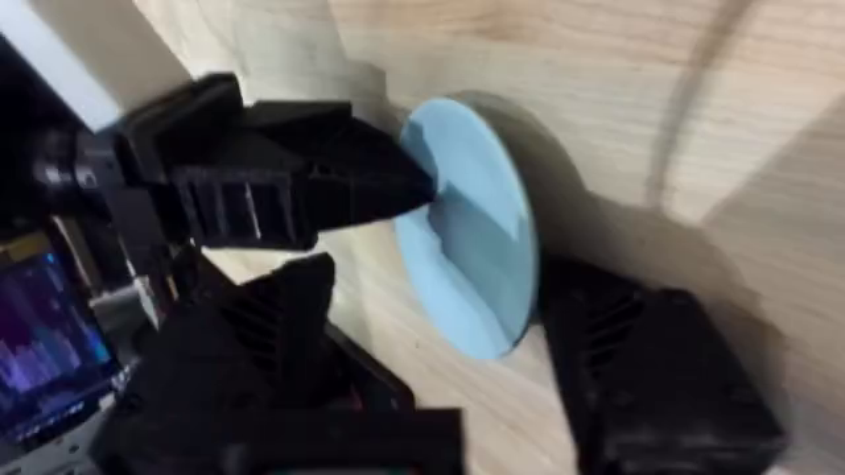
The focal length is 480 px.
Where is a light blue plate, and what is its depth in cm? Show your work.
Location: (468, 236)
Edge pixels: (433, 99), (497, 357)
Apparent size = √((497 − 433)² + (357 − 99)²) = 266 px
Actual size ≈ 11.1 cm
Depth = focal length × actual size ÷ apparent size = 480 × 11.1 ÷ 266 = 20.0 cm
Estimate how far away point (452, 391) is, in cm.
30.8
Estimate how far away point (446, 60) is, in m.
0.205
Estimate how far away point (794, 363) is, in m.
0.149
